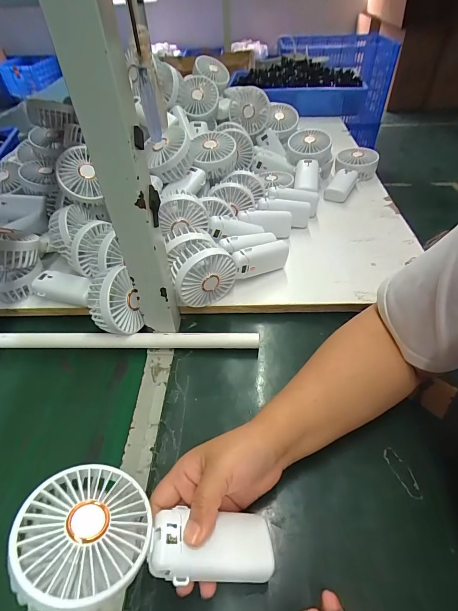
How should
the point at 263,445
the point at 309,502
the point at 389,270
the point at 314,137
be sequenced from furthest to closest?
the point at 314,137 > the point at 389,270 > the point at 309,502 > the point at 263,445

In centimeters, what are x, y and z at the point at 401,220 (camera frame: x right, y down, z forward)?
(31.5, -15.5, 61.5)

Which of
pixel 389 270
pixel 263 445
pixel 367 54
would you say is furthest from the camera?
pixel 367 54

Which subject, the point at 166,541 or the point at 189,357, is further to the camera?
the point at 189,357

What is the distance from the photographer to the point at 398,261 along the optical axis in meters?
0.531

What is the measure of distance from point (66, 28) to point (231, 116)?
0.594 m

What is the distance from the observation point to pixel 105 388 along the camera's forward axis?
41.9cm

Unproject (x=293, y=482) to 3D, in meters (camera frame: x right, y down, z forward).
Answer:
(0.064, 0.176, 0.334)

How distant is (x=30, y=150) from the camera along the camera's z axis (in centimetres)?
62.9

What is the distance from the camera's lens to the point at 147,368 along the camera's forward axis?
441 mm

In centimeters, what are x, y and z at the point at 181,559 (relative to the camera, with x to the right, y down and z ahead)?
(-3.4, 18.0, 23.8)

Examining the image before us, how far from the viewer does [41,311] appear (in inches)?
19.45

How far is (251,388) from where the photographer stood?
414 millimetres

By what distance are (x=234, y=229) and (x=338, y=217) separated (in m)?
0.236

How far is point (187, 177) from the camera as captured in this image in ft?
1.787

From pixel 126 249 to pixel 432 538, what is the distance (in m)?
0.399

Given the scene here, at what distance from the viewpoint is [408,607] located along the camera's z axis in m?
0.269

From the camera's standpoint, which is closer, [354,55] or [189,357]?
[189,357]

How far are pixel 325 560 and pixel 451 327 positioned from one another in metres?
0.231

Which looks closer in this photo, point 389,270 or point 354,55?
point 389,270

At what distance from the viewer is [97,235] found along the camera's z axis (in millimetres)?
475

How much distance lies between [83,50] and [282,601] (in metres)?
0.443

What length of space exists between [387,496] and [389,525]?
24 millimetres
